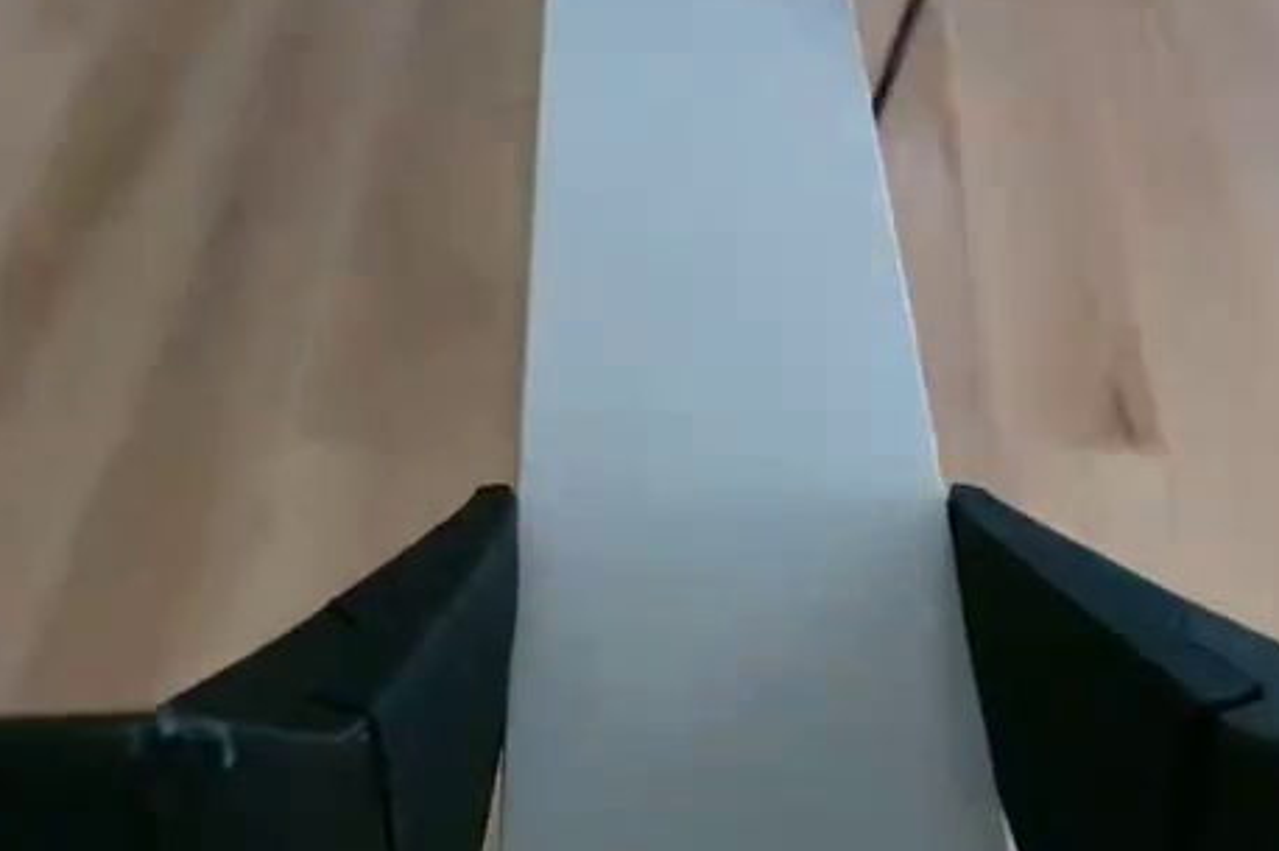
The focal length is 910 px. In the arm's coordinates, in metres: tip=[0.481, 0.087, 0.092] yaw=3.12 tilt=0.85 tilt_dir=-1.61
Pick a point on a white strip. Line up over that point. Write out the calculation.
White strip: pixel (749, 729)
Spot straight below the gripper: (737, 533)
Error right in the image ≈ -0.001 m
Error up in the image ≈ -0.024 m
Image right, in the arm's axes = (cos(yaw), sin(yaw)) = (cos(3.12), sin(3.12)) = (-1.000, 0.022)
Image up, in the arm's axes = (-sin(yaw), cos(yaw)) = (-0.022, -1.000)
Move = error right × image right + error up × image up = -0.001 × (-1.000, 0.022) + (-0.024) × (-0.022, -1.000) = (0.002, 0.024) m
Goal = tip + move = (0.481, 0.087) + (0.002, 0.024) = (0.483, 0.111) m
Length of the move = √(0.002² + 0.024²) = 0.024 m
Lined up already (within 0.02 m)? 0.024 ≥ 0.02, so no
